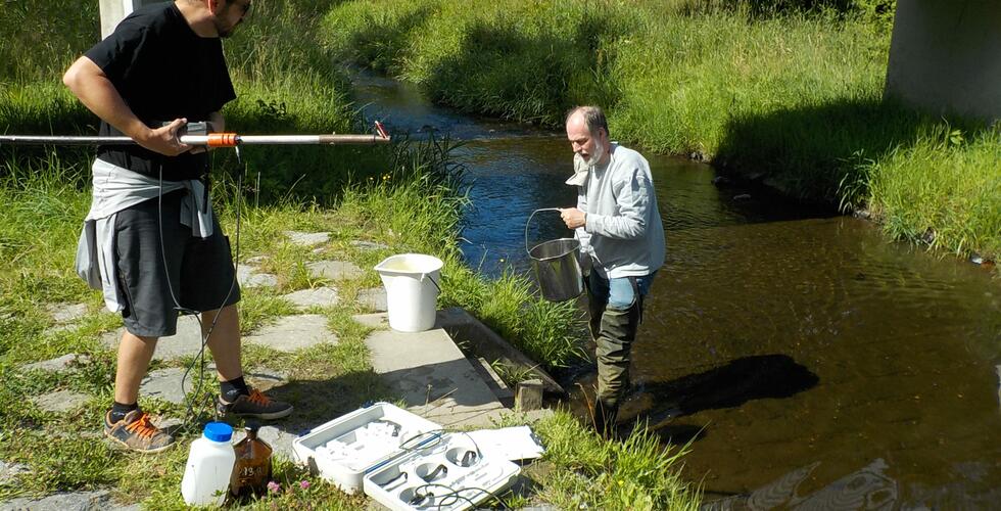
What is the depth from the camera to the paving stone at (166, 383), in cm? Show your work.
Opposite edges: (140, 385), (192, 385)
Actual span parallel to the image plane: about 24.7 cm
Span in pixels = 192 - 140 = 52 px
Focal length: about 920 px
Depth = focal length * actual span / span in pixels = 920 * 24.7 / 52 = 437.0 cm
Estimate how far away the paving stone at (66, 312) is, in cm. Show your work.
Opposite edges: (51, 316), (87, 308)
Actual span parallel to the image plane: about 21.1 cm
Span in pixels = sqrt((87 - 51)^2 + (316 - 308)^2) = 37 px
Depth = focal length * actual span / span in pixels = 920 * 21.1 / 37 = 524.6 cm
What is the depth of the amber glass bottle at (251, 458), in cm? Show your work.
Opposite edges: (251, 426), (245, 498)
Actual span parallel to the image plane: about 27.1 cm
Span in pixels = sqrt((251 - 245)^2 + (498 - 426)^2) = 72 px
Depth = focal length * actual span / span in pixels = 920 * 27.1 / 72 = 346.3 cm
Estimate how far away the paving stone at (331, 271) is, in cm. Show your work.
Opposite edges: (308, 269), (363, 271)
Actual span parallel to the image plane: about 36.8 cm
Span in pixels = sqrt((363 - 308)^2 + (271 - 269)^2) = 55 px
Depth = focal length * actual span / span in pixels = 920 * 36.8 / 55 = 615.6 cm
